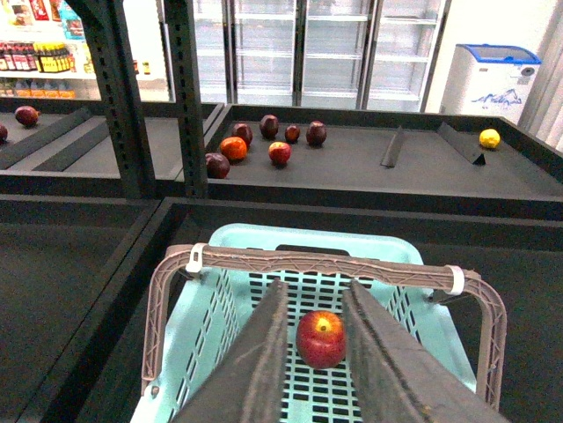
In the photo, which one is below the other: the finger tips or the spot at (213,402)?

In the photo, the spot at (213,402) is below the finger tips.

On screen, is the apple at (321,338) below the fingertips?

Yes.

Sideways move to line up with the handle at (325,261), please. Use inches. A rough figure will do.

1 inch right.

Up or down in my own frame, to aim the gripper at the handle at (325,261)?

You'd move down.

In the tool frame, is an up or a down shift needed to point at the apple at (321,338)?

It's down in the gripper's frame.

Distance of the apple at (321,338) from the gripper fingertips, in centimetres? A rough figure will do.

37 centimetres.

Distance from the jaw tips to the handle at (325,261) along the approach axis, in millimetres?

148 millimetres.

